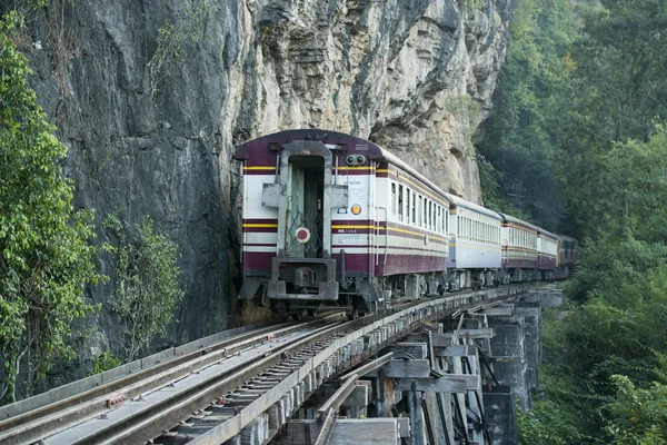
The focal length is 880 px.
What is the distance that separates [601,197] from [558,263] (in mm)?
6161

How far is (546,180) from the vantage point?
5191 cm

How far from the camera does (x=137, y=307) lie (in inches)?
509

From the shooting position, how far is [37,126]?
993cm

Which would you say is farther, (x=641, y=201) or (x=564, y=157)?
(x=564, y=157)

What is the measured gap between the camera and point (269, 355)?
10016mm

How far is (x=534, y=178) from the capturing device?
51.9 meters

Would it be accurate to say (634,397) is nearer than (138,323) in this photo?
No

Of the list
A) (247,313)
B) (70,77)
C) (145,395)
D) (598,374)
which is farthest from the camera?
(598,374)

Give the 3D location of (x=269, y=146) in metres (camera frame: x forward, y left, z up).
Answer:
(14.45, 1.05, 1.25)

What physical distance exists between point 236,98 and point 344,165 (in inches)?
177

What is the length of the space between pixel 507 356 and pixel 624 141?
22.3 meters

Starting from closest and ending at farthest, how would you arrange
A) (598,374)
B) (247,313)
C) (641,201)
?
(247,313) < (598,374) < (641,201)

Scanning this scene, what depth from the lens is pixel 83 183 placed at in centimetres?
1230

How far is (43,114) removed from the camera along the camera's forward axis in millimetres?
10055

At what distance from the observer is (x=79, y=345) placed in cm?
1152

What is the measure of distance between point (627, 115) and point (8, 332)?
3922cm

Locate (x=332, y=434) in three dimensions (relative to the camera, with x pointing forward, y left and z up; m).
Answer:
(8.80, 0.01, -2.12)

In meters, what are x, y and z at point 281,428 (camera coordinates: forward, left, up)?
(8.64, 0.51, -2.02)

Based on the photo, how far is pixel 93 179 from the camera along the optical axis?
1262cm

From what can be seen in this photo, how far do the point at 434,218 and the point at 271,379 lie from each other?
11738mm

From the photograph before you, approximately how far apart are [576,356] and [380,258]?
19112 millimetres

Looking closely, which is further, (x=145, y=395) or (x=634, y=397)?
(x=634, y=397)
